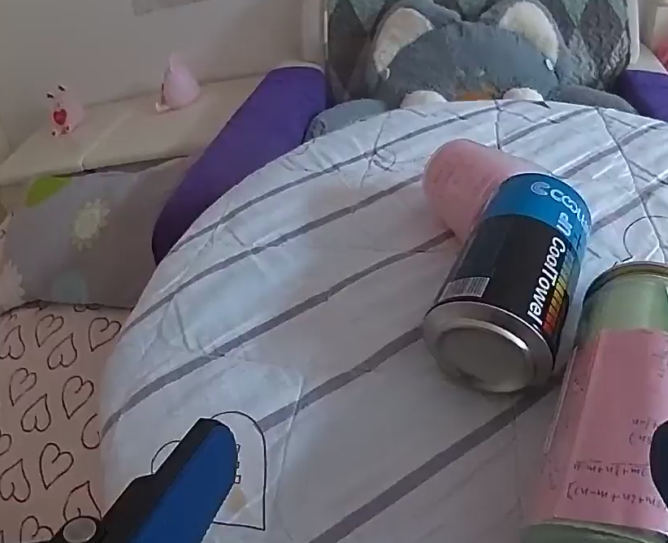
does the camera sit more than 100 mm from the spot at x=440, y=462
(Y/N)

Y.

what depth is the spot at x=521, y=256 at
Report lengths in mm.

224 mm.

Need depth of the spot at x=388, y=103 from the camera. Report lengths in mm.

946 mm.

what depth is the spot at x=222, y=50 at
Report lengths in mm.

1331 mm.

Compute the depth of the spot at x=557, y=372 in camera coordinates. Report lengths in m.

0.237 m.

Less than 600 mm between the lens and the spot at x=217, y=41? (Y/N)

N.

